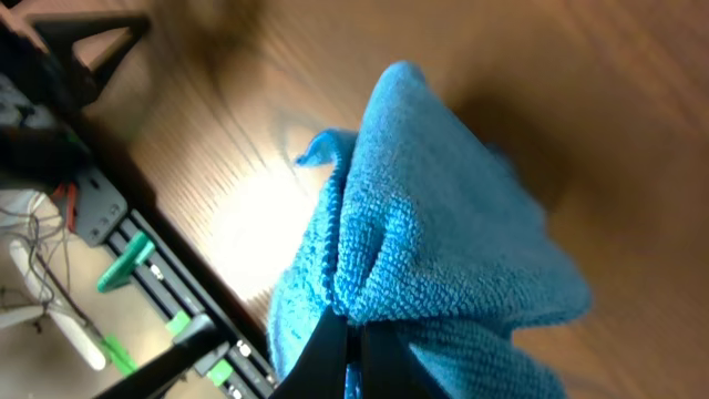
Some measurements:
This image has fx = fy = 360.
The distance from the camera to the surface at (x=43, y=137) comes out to 14.3 inches.
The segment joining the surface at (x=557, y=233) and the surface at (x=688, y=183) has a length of 3.9 inches.
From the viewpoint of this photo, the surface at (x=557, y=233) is 11.5 inches away.
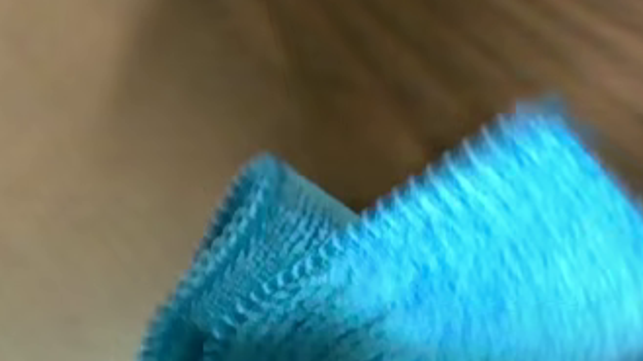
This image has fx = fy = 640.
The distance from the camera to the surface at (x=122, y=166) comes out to 8.0 inches.
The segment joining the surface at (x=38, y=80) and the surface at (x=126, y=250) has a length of 3.2 inches.
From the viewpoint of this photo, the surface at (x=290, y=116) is 7.7 inches away.
